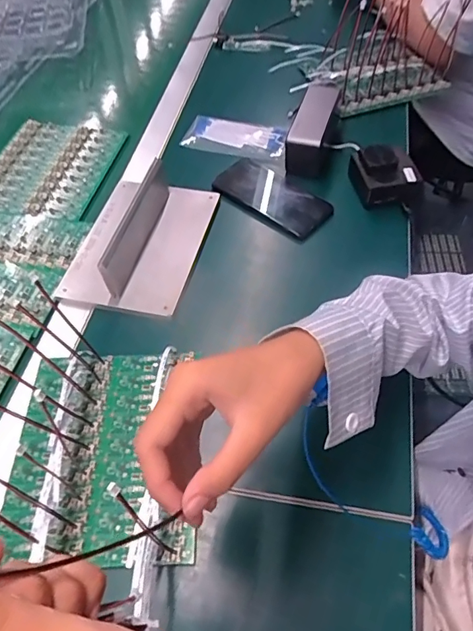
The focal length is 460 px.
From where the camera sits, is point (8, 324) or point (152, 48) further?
point (152, 48)

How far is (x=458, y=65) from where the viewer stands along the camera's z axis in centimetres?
80.0

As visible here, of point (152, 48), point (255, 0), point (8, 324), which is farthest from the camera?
point (152, 48)

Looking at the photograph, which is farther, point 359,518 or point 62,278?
point 62,278

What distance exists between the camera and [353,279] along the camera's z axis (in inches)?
21.17

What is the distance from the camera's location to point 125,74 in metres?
1.595

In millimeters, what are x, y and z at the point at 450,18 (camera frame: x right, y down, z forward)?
(316, -435, 691)

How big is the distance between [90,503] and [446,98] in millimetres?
890

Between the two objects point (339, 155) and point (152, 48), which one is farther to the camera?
point (152, 48)

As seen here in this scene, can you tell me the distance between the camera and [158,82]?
1.805 metres

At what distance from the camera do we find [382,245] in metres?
0.557

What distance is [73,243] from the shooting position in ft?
1.866

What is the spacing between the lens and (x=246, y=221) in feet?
1.918

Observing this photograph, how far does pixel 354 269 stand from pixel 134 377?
282 mm

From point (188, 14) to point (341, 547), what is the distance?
1728mm

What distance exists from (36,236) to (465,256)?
0.815 m

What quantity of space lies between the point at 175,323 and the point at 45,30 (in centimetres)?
61.2

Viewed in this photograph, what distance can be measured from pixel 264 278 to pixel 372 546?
29.6cm

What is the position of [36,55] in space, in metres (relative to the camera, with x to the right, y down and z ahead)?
(-0.322, -0.419, 0.784)

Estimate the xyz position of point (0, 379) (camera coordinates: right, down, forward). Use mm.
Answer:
(-236, 65, 466)

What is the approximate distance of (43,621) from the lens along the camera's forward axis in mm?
150

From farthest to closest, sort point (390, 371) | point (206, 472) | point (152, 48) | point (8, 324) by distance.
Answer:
point (152, 48) → point (8, 324) → point (390, 371) → point (206, 472)

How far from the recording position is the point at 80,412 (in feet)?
1.438
